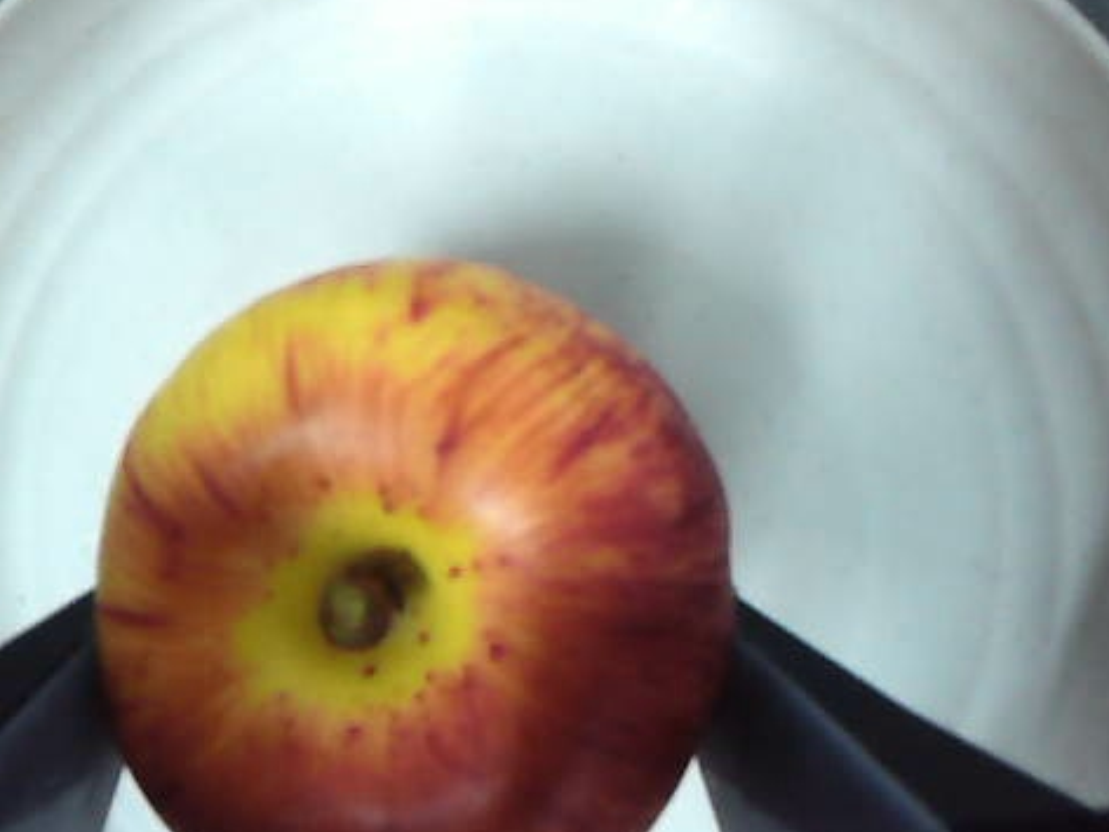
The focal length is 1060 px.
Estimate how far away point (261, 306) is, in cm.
10.4
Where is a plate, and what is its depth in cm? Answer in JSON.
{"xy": [710, 81], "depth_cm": 16.2}
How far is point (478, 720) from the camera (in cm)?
9.2
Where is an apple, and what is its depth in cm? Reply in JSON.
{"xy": [419, 598], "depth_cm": 9.5}
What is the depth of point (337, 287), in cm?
10.2
